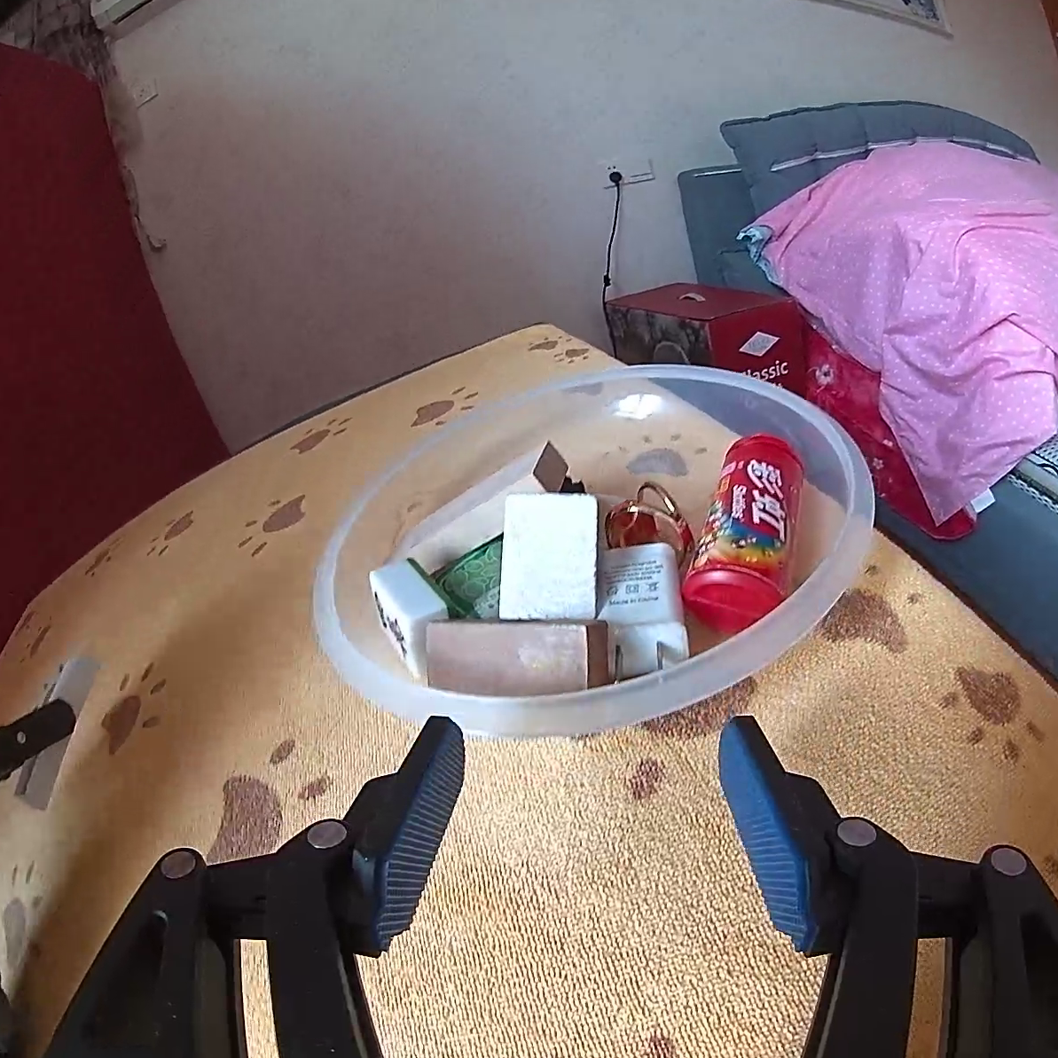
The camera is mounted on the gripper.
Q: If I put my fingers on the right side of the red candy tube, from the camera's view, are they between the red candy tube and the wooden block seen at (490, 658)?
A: no
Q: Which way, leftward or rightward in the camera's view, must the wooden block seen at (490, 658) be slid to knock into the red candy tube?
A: rightward
